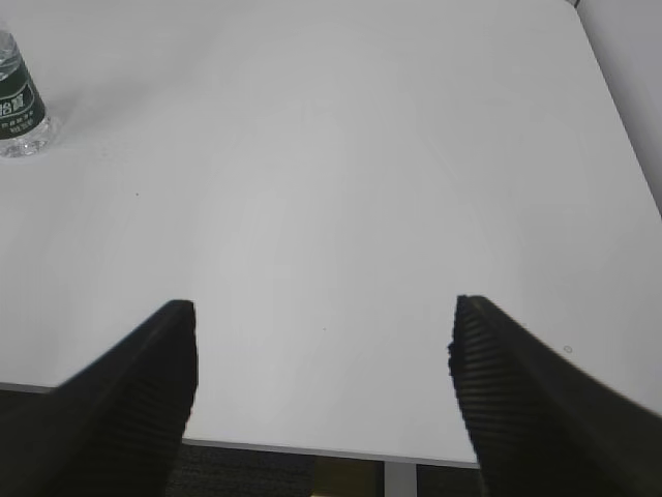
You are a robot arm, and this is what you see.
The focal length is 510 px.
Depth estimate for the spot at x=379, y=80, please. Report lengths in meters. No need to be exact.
0.55 meters
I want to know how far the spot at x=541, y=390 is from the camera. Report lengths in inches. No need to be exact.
3 inches
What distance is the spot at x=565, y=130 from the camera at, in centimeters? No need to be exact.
52 centimeters
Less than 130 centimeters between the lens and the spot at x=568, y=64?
Yes
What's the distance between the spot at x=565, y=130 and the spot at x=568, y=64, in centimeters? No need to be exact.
12 centimeters
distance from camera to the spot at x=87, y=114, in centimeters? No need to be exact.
48 centimeters
